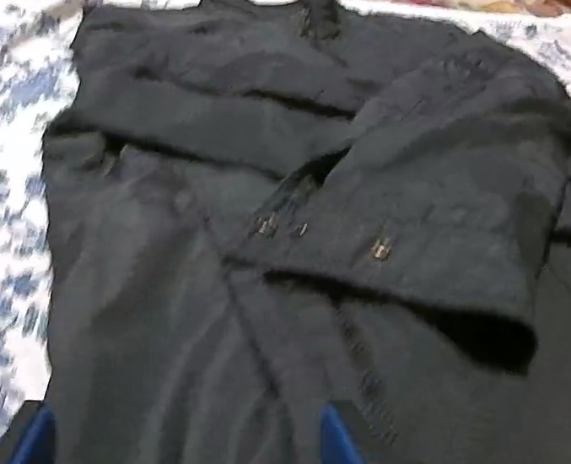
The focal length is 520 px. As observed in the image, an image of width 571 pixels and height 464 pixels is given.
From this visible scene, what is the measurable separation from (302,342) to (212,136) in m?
0.173

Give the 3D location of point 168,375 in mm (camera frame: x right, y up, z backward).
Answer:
(-39, -48, -166)

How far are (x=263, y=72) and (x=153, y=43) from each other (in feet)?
0.328

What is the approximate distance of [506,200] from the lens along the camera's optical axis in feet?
0.835

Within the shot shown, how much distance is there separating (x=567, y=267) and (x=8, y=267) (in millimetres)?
291

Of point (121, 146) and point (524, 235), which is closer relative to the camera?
point (524, 235)

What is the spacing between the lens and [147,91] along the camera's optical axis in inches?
13.48

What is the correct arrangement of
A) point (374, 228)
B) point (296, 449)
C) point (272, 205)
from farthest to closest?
1. point (272, 205)
2. point (374, 228)
3. point (296, 449)

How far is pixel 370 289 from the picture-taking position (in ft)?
0.653

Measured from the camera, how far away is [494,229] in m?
0.216

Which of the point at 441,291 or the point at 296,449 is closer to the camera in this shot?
the point at 296,449

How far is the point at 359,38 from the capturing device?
1.822ft

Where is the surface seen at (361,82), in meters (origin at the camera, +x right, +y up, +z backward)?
(0.063, 0.119, -0.404)

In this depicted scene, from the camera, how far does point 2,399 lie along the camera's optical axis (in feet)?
0.485

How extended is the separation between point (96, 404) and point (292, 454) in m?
0.063

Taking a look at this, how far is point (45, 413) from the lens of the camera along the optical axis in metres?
0.099

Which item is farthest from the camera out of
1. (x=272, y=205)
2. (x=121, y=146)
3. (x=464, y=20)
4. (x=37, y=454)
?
(x=464, y=20)

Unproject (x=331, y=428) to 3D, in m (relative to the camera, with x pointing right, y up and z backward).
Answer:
(0.011, -0.042, -0.107)

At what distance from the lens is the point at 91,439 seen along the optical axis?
138 millimetres

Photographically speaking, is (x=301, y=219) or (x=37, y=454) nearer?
(x=37, y=454)

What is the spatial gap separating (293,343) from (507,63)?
0.450 m

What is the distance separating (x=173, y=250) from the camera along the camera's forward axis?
224 millimetres

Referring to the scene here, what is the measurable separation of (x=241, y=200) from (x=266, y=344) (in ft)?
0.368
